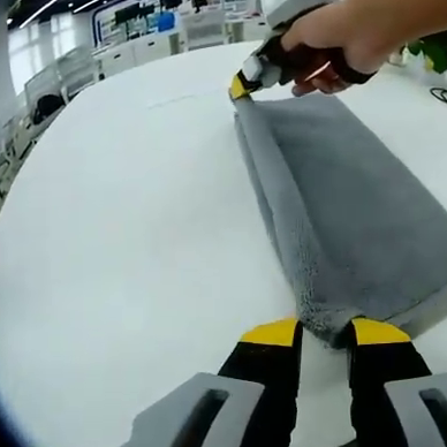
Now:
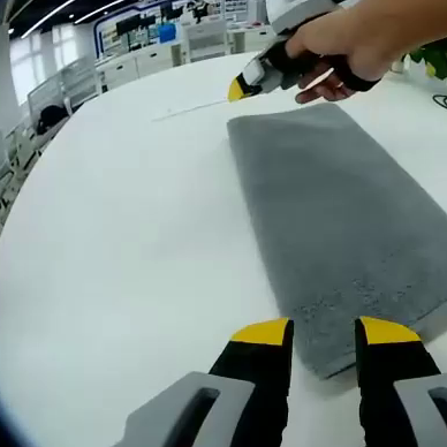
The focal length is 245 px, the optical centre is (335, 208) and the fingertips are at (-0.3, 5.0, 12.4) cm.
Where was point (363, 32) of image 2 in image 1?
[359, 25]
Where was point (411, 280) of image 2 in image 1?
[404, 269]
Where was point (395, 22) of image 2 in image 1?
[391, 14]
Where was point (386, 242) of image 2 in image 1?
[381, 231]
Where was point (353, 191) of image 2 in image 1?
[347, 180]
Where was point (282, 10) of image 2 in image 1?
[276, 4]
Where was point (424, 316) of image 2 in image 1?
[416, 305]
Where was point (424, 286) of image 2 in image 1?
[417, 275]
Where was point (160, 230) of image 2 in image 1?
[158, 219]
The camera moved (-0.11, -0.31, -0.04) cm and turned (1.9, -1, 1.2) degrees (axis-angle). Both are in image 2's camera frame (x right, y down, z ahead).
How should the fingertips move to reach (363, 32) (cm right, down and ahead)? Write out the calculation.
Same point in image 1: (359, 25)
Lens distortion: too large to triangulate
Estimated depth ~ 15.2 cm
Right of the camera ~ 2.2 cm
Down from the camera ~ -13.5 cm
Offset = (right, down, depth) - fingertips = (2.2, -13.5, 15.2) - (-0.3, 5.0, 12.4) = (2.5, -18.5, 2.8) cm
Between the fingers? no
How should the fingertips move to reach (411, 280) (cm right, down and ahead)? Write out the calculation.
Same point in image 1: (404, 269)
Lens distortion: small
Without the rotation = (404, 269) rotated by (-1.9, 1, -1.2) degrees = (411, 277)
Parallax in y = 277 - 280 = -3 px, too small to triangulate
Estimated depth ~ 18.2 cm
Right of the camera ~ 6.1 cm
Down from the camera ~ 5.7 cm
Offset = (right, down, depth) - fingertips = (6.1, 5.7, 18.2) - (-0.3, 5.0, 12.4) = (6.4, 0.7, 5.8) cm
Between the fingers? no
